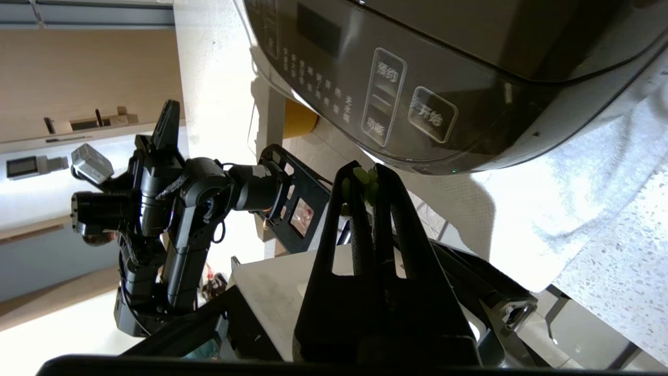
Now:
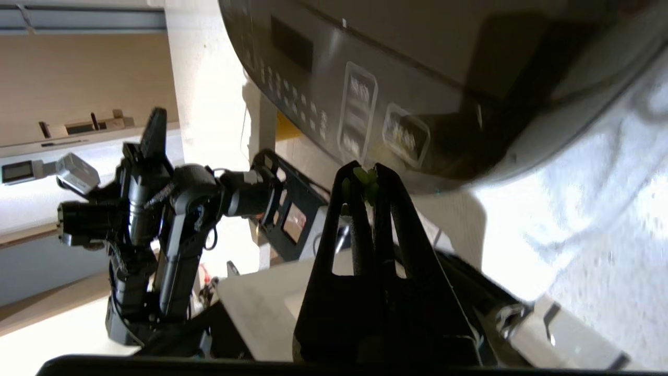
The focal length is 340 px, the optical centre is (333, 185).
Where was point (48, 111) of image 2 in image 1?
[51, 107]
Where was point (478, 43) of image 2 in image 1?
[509, 23]
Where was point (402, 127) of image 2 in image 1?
[429, 107]
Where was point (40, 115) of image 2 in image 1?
[44, 111]
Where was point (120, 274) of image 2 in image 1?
[131, 264]
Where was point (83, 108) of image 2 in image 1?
[86, 105]
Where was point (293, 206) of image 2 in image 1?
[301, 200]
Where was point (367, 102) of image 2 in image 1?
[394, 84]
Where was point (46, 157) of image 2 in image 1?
[50, 153]
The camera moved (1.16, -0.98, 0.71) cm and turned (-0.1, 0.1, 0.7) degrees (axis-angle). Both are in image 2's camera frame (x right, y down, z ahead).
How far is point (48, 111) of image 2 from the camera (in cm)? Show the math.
Match in image 1: (51, 107)
Lens distortion: small
With the camera's turn undone = (51, 107) rotated by (0.1, -0.1, -0.7) degrees = (49, 110)
Shift in x = 49 - 48 = 1 px, too small to triangulate
Depth ~ 217.7 cm
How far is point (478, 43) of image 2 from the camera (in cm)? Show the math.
Match in image 1: (509, 23)
Lens distortion: small
With the camera's turn undone = (509, 23) rotated by (0.1, -0.1, -0.7) degrees = (506, 20)
Shift in x = 506 - 478 = 28 px
Pixels from centre = 506 - 333 = 173 px
Depth = (focal length * move right - pixels from centre * move ahead) / shift = (340 * 1.16 - 173 * 0.71) / 28 = (394.4 - 122.83) / 28 = 271.57 / 28 = 9.7 cm
